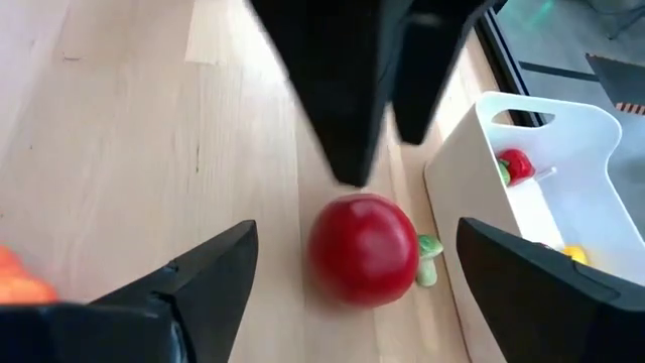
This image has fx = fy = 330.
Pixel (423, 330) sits 22.6cm from the camera.
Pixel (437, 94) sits 14.1cm from the camera.
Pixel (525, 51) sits 212.3cm from the camera.
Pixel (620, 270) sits 24.9cm from the camera.
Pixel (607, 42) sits 248.4cm from the camera.
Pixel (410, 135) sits 15.2cm from the camera.
